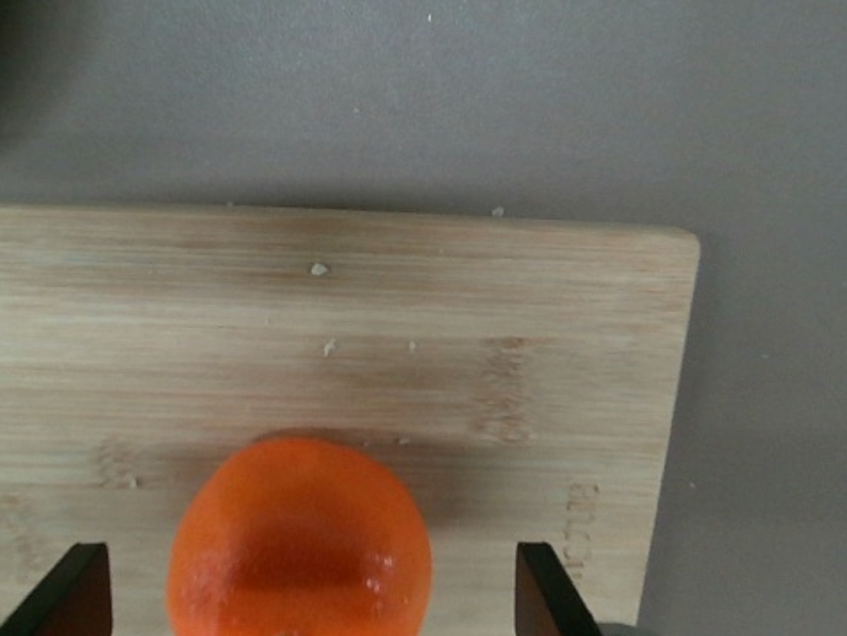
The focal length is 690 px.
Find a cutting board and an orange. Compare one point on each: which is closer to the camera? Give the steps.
Cutting board: pixel (497, 356), depth ≈ 21.3 cm
Orange: pixel (300, 569), depth ≈ 17.1 cm
Depths: 17.1 < 21.3
Closer to the camera: orange
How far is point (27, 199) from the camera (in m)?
0.21
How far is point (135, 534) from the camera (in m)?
0.23
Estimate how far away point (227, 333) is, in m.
0.21
